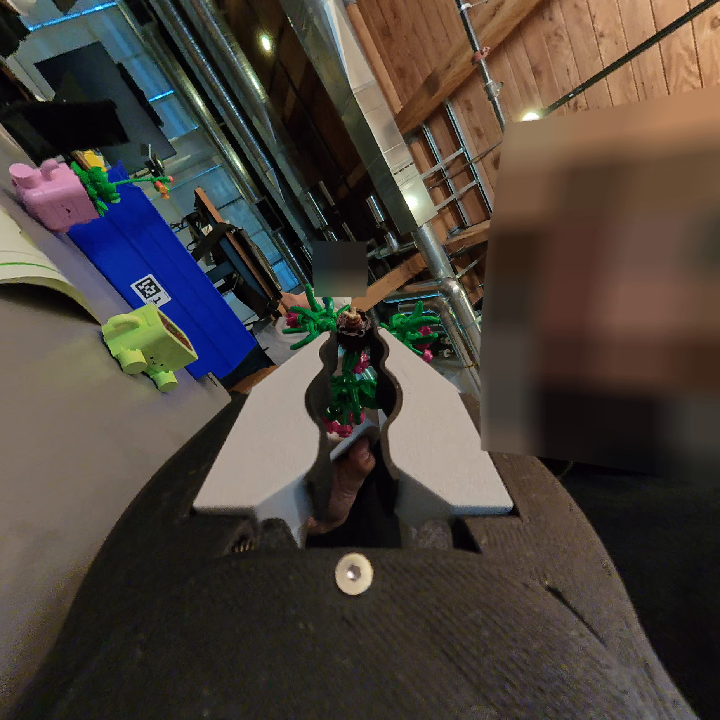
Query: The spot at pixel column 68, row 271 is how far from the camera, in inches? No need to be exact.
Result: Approx. 11in
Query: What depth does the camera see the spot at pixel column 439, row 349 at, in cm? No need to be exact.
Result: Approx. 407cm
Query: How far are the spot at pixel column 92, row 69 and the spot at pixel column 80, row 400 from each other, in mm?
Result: Approx. 7023mm
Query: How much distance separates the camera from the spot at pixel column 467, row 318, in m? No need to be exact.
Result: Approx. 2.80m
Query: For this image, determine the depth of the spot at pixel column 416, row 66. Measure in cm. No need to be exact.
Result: Approx. 278cm
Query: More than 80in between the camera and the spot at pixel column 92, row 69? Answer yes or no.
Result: Yes
